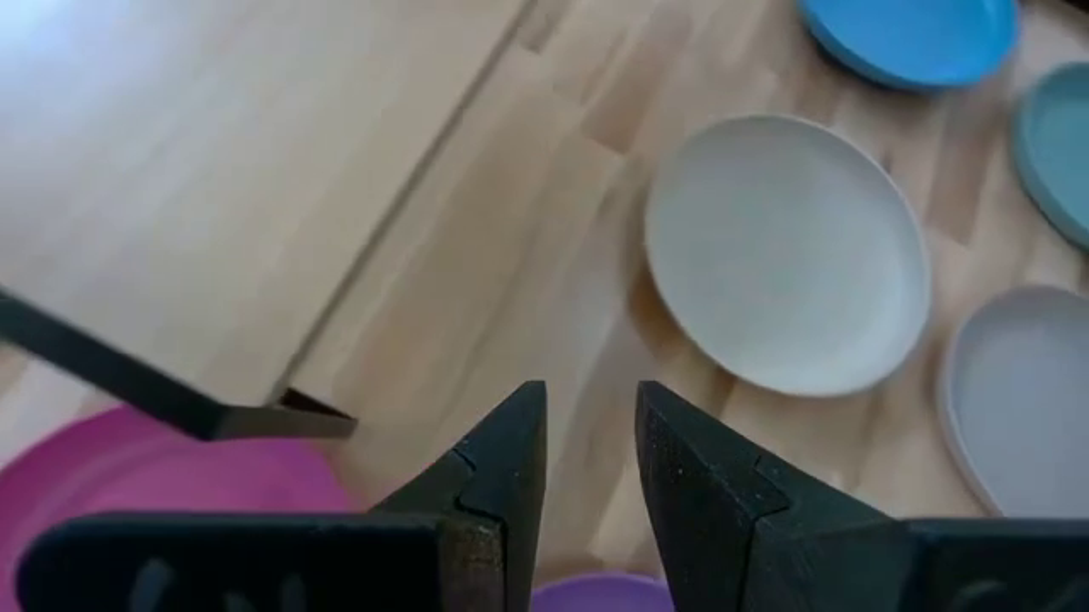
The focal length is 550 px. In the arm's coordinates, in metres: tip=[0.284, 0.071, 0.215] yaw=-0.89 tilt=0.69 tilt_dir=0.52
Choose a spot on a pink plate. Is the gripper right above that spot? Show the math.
Pink plate: pixel (114, 464)
Going straight down, the gripper lands at: (516, 470)
Gap right in the picture ≈ -0.214 m
Gap up in the picture ≈ 0.000 m
Picture right, in the arm's axes = (cos(yaw), sin(yaw)) = (cos(-0.89), sin(-0.89)) = (0.629, -0.777)
Picture up, in the arm's axes = (-sin(yaw), cos(yaw)) = (0.777, 0.629)
Move = gap right × picture right + gap up × picture up = -0.214 × (0.629, -0.777) + 0.000 × (0.777, 0.629) = (-0.135, 0.166) m
Target = tip + move = (0.284, 0.071) + (-0.135, 0.166) = (0.149, 0.237) m
Length of the move = √((-0.135)² + 0.166²) = 0.214 m
Lined up (within 0.02 m)? 0.214 ≥ 0.02, so no
